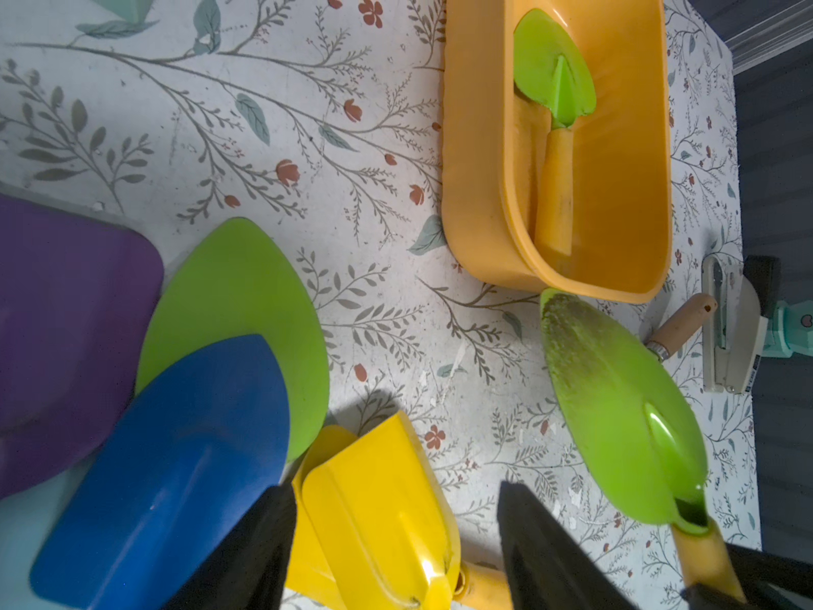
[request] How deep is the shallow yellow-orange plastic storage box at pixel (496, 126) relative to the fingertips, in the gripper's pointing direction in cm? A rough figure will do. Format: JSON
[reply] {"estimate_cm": 12}
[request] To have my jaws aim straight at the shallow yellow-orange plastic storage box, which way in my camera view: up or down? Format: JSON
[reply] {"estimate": "up"}
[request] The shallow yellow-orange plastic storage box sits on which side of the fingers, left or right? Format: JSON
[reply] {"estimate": "right"}
